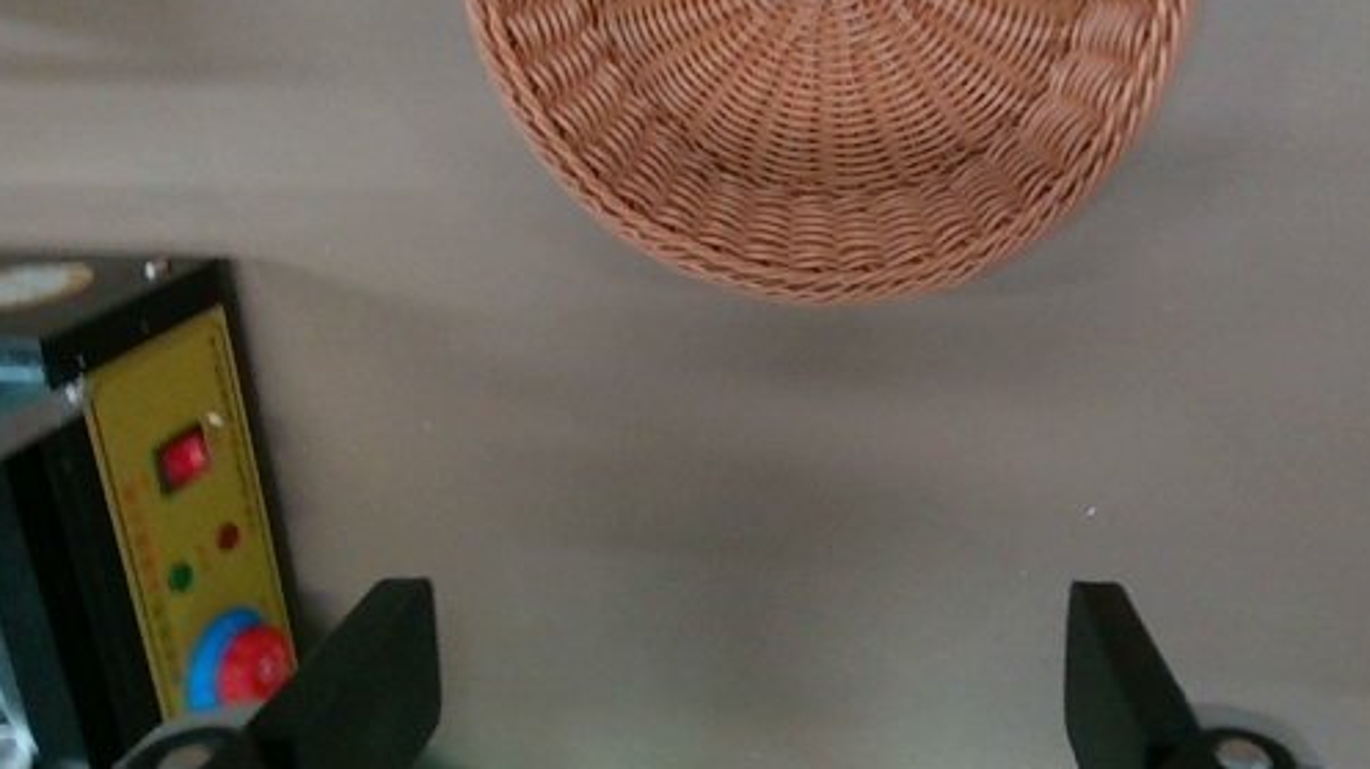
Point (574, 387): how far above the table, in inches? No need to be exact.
0 inches
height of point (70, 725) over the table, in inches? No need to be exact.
6 inches
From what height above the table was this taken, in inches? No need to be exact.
19 inches
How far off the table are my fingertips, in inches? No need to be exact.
14 inches
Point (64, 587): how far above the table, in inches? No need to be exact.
5 inches
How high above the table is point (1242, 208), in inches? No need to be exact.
0 inches
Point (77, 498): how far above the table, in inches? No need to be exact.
5 inches
